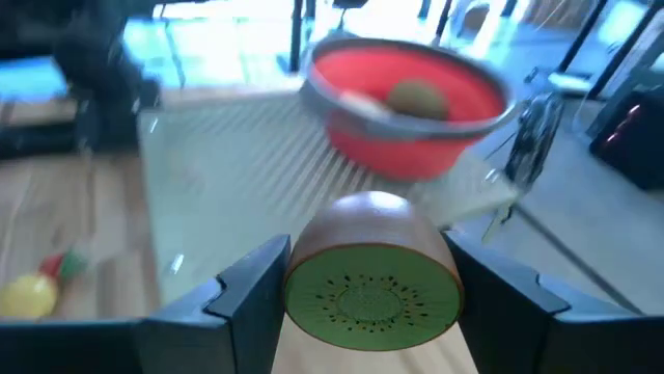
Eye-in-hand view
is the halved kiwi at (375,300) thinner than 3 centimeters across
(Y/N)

N

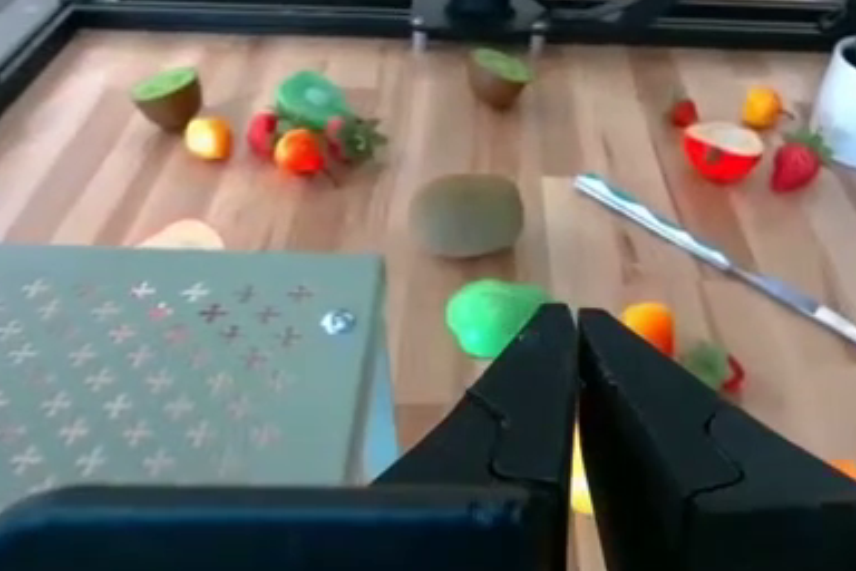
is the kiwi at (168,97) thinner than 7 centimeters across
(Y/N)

Y

